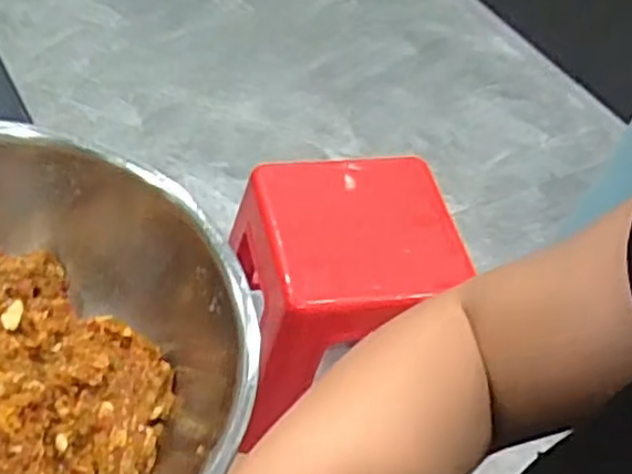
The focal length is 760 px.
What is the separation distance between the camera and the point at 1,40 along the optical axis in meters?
2.28

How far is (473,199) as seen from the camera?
1.95 metres

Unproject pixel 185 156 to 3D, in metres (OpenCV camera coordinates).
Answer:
(-0.318, -0.189, 1.855)

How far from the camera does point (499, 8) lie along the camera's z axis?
2.65 meters

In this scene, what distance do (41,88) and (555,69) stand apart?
1.36m

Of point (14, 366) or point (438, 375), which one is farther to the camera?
point (14, 366)

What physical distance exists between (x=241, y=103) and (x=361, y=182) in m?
0.97

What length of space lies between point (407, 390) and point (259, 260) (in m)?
0.79

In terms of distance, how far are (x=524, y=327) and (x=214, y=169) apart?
156.8cm

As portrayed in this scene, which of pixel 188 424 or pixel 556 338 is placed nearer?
pixel 556 338

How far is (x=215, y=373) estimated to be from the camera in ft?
1.60

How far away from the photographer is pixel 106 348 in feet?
1.40

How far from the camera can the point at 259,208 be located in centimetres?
111.3

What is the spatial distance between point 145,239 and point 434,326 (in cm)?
20.7

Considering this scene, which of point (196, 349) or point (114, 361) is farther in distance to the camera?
point (196, 349)

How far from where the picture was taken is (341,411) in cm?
31.2

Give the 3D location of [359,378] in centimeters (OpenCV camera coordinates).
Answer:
(1.9, 6.2, 32.8)

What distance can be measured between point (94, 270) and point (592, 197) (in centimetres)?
158.9

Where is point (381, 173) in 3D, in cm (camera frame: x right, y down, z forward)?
(9.2, -8.8, 116.7)

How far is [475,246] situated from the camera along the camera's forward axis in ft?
6.06

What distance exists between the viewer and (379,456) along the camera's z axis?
29.4 centimetres

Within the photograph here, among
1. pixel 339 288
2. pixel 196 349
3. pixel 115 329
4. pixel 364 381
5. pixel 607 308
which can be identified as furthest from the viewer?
pixel 339 288

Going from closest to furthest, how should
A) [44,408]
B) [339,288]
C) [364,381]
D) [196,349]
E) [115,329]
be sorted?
[364,381] < [44,408] < [115,329] < [196,349] < [339,288]
